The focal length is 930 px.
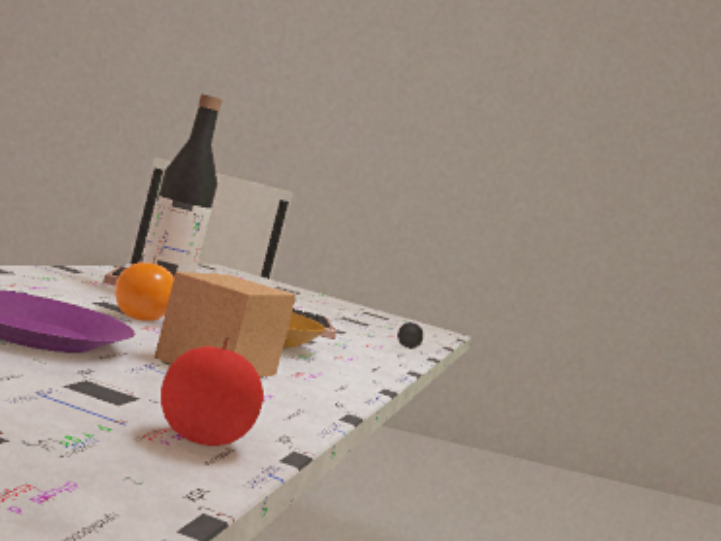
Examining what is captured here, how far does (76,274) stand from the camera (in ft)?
4.524

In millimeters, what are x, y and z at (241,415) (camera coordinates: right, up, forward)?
(-87, -106, 681)

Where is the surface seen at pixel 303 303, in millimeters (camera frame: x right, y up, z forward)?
(-110, -63, 1779)

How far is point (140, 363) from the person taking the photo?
91.1 centimetres

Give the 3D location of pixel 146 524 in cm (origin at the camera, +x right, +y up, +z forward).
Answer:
(-12.0, -14.2, 52.4)

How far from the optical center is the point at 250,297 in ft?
3.028

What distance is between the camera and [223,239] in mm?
2721

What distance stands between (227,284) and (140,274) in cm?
20.3

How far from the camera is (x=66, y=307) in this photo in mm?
990

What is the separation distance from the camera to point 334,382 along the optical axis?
108.0 centimetres

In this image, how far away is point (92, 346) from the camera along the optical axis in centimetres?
87.3

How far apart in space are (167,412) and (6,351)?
0.218m

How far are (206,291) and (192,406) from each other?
0.907 feet

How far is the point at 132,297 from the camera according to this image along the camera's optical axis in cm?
110.8

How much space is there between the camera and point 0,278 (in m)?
1.173
